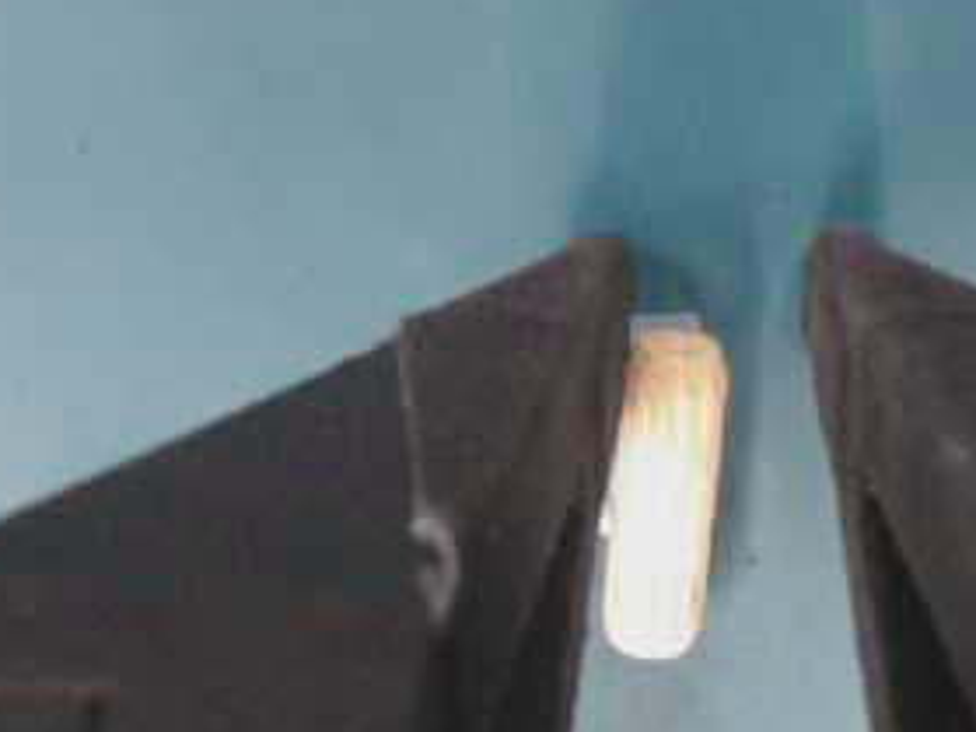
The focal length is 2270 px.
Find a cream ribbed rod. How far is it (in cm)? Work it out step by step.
Location: (662, 485)
Edges: (640, 655), (692, 313)
Apparent span = √((692 - 640)² + (655 - 313)²) = 346 px
True span ≈ 2.4 cm
Depth = focal length · true span / apparent span = 2270 · 2.4 / 346 = 15.7 cm
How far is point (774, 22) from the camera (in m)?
0.159
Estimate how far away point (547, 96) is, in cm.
16.0
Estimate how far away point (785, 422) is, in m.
0.166
